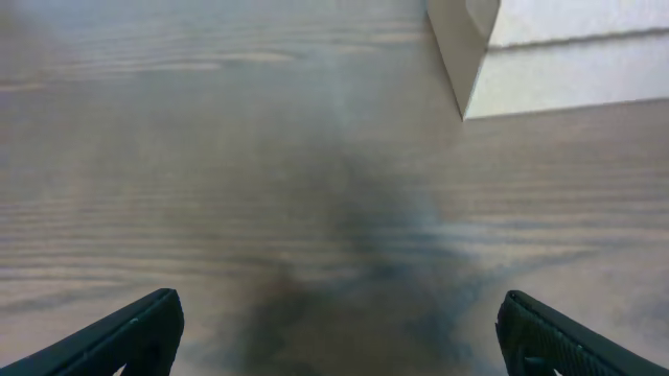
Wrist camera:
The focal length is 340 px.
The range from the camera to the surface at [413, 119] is 23.5 cm.
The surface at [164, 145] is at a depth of 24.4 cm.
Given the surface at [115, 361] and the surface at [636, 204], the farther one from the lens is the surface at [636, 204].
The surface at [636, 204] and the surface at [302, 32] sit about 26.8 cm from each other.
